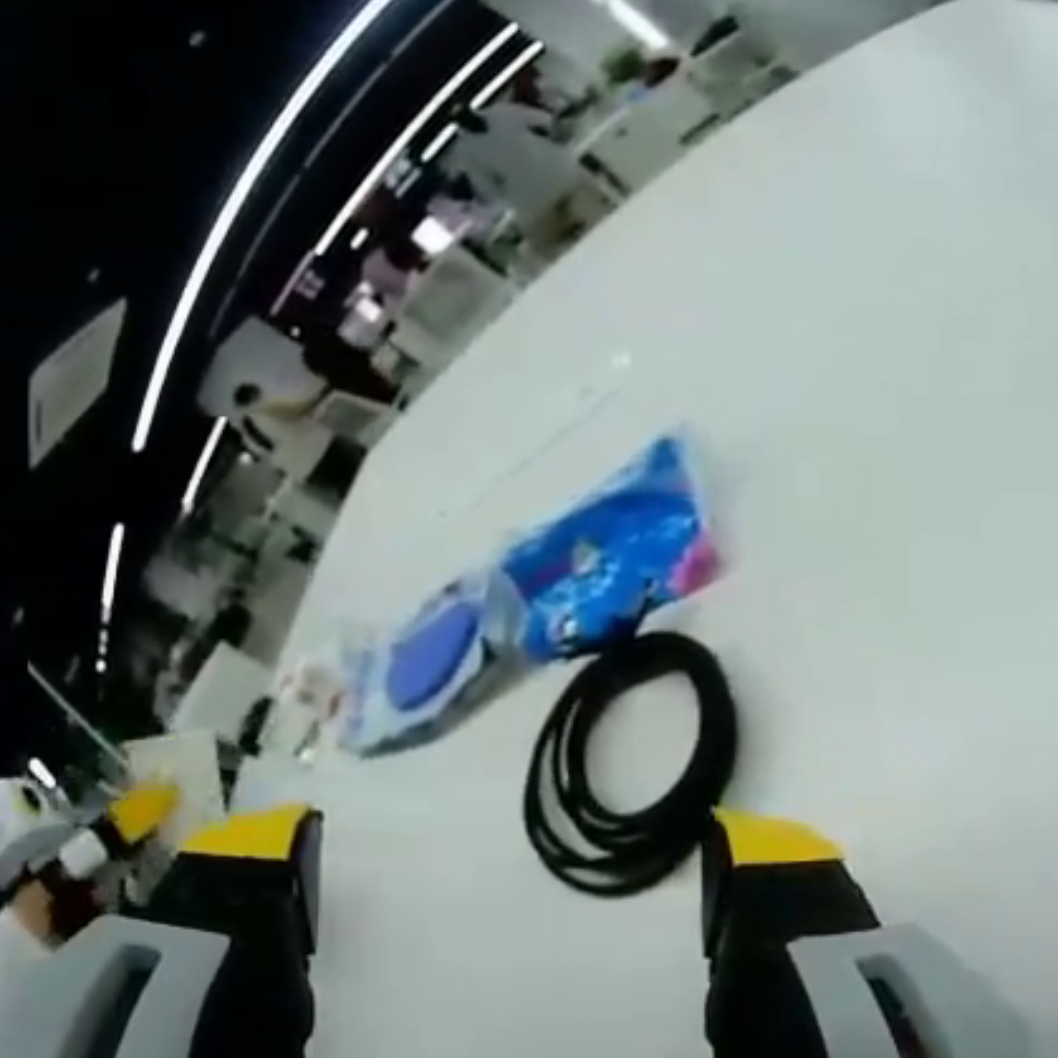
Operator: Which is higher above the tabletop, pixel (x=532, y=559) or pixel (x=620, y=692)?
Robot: Pixel (x=532, y=559).
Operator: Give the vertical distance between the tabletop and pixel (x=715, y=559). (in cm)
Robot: About 0.0 cm.
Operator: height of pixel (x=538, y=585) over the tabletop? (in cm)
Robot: About 1.7 cm.
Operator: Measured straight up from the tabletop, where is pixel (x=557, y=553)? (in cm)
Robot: About 2.0 cm.
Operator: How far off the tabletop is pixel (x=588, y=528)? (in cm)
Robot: About 1.8 cm.
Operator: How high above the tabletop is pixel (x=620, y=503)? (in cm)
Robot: About 2.1 cm.
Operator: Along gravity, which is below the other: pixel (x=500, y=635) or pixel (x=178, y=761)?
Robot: Pixel (x=500, y=635).
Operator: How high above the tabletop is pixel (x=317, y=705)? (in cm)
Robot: About 2.1 cm.
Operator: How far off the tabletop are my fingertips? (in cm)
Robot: About 8.4 cm.
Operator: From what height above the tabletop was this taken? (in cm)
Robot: About 17.6 cm.
